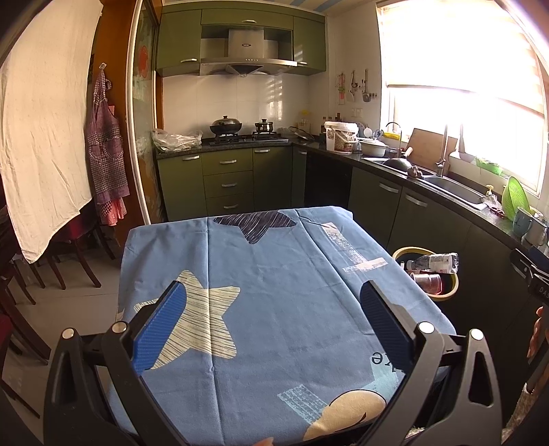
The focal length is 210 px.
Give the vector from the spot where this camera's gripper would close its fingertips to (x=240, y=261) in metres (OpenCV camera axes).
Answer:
(-0.070, 0.047, 0.328)

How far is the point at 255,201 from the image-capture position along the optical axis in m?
2.080

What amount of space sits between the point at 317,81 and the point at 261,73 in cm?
64.9

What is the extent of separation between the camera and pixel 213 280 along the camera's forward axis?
0.402 metres

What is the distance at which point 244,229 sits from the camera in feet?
1.852

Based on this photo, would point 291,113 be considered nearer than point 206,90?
No

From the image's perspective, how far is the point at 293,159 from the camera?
198.2 cm

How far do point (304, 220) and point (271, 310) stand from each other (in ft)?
1.041

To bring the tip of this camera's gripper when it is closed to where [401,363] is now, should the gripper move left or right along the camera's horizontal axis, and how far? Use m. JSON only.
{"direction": "right", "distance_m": 0.052}

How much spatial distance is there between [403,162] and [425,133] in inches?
16.41

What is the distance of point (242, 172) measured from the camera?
189.3 cm

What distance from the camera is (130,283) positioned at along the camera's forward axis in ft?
1.242

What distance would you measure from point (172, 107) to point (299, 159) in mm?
1473

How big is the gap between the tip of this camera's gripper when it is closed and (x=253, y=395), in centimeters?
20.0

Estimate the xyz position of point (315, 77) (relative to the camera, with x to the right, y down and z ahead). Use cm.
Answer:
(50.9, -173.5, 200.5)

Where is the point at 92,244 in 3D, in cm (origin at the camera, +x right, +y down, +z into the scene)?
(-189.3, 20.7, 161.4)

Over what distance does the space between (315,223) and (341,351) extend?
38.0cm

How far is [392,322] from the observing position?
72mm

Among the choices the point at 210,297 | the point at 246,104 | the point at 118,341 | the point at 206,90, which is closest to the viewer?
the point at 118,341

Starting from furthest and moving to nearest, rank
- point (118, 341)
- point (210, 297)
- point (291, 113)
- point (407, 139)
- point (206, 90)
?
1. point (291, 113)
2. point (206, 90)
3. point (407, 139)
4. point (210, 297)
5. point (118, 341)

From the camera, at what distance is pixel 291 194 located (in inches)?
85.61

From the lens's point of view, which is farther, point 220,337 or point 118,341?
point 220,337

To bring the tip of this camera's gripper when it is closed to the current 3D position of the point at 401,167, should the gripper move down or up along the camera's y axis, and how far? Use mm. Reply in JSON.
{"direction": "up", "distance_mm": 366}

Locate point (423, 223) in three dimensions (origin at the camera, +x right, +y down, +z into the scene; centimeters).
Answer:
(68.0, -0.7, 77.8)

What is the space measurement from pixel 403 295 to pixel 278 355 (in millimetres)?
272

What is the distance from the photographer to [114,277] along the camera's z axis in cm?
132.0

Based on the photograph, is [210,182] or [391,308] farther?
[210,182]
